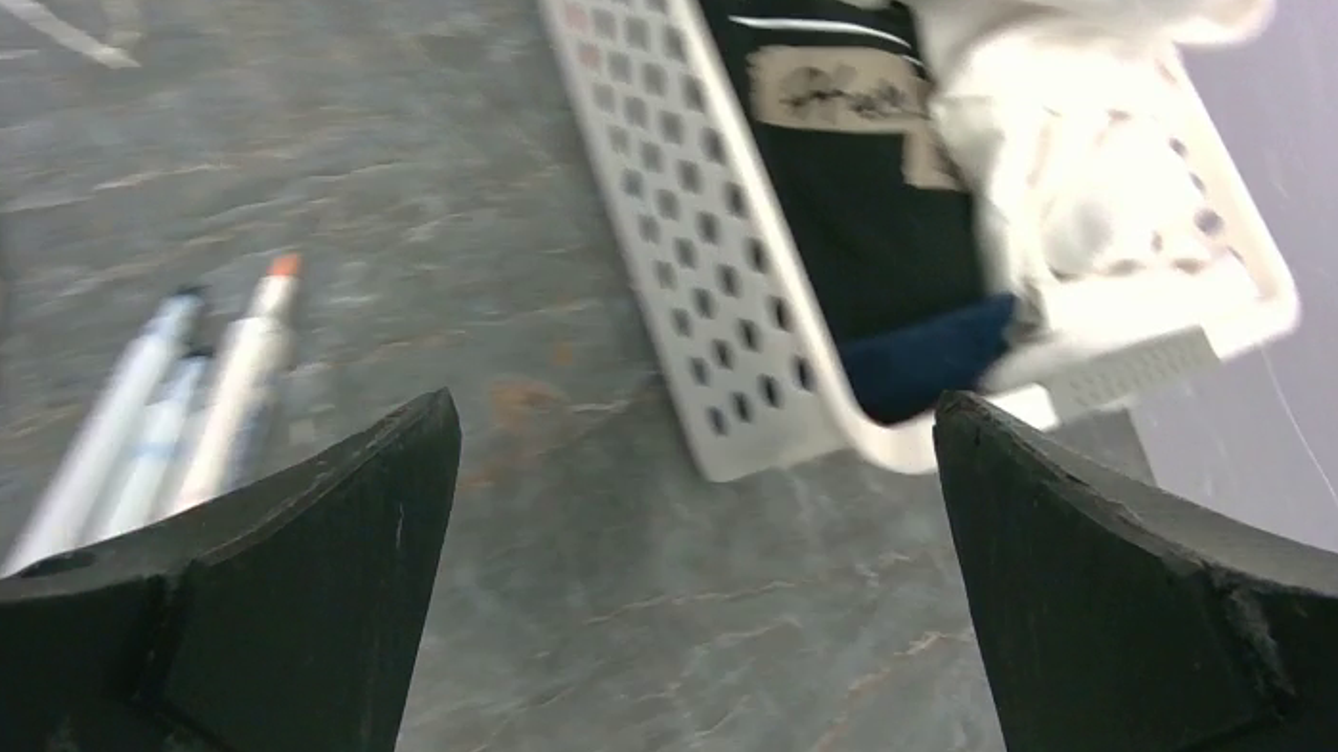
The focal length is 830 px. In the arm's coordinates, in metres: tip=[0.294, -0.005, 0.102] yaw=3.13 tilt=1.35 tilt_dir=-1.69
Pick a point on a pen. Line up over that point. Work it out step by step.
Pen: at (52, 530)
Going straight down, the gripper lands at: (556, 505)
Offset right in the image ≈ -0.107 m
Offset up in the image ≈ -0.018 m
Image right, in the arm's axes = (cos(yaw), sin(yaw)) = (cos(3.13), sin(3.13)) = (-1.000, 0.012)
Image up, in the arm's axes = (-sin(yaw), cos(yaw)) = (-0.012, -1.000)
Move = offset right × image right + offset up × image up = -0.107 × (-1.000, 0.012) + (-0.018) × (-0.012, -1.000) = (0.107, 0.017) m
Goal = tip + move = (0.294, -0.005) + (0.107, 0.017) = (0.401, 0.012) m
Length of the move = √(0.107² + 0.017²) = 0.108 m
Lined up before the move (within 0.02 m)? 0.108 ≥ 0.02, so no
